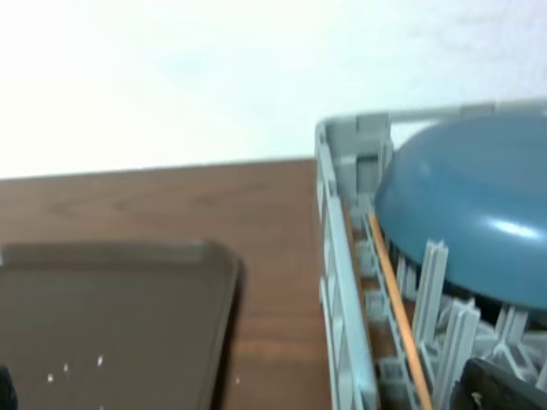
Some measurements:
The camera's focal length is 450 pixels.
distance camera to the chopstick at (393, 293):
329 millimetres
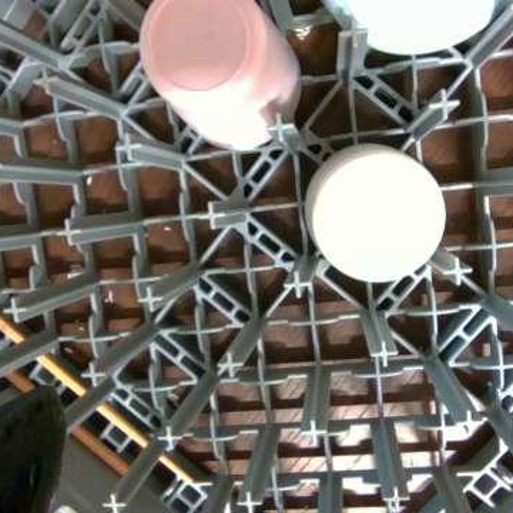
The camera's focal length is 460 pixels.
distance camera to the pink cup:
193 millimetres
